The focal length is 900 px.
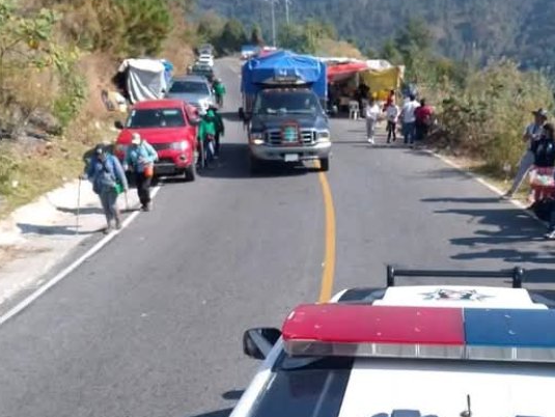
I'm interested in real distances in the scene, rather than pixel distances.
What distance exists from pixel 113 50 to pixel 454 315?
37.3 metres

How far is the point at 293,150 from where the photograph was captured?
835 inches

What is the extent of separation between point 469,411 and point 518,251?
396 inches

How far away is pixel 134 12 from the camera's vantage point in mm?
40152

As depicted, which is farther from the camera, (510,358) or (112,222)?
(112,222)

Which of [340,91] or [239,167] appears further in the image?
[340,91]

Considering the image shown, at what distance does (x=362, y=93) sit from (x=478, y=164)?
1818cm

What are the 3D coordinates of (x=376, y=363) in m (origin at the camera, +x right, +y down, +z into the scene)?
(0.35, 0.55, 3.18)

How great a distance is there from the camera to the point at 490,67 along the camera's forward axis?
25832 mm

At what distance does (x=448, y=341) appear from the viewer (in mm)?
3043

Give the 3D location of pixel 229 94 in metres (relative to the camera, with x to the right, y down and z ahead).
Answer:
(-3.06, -7.31, 58.30)

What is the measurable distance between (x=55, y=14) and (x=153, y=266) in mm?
12050

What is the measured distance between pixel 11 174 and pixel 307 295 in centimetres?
933

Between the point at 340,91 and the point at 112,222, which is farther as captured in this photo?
the point at 340,91

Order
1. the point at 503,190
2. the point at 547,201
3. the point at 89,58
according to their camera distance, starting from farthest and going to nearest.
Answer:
the point at 89,58
the point at 503,190
the point at 547,201

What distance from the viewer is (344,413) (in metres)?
2.96

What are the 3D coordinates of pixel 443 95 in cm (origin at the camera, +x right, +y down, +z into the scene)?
(592, -402, 3197)

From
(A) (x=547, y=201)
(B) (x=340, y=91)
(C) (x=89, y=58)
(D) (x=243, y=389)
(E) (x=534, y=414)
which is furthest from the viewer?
(B) (x=340, y=91)

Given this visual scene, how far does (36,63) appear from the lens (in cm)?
2180

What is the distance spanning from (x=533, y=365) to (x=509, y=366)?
0.08 metres

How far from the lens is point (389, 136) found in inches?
1138

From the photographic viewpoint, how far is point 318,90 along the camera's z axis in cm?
3090

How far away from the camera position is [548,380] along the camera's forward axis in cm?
303
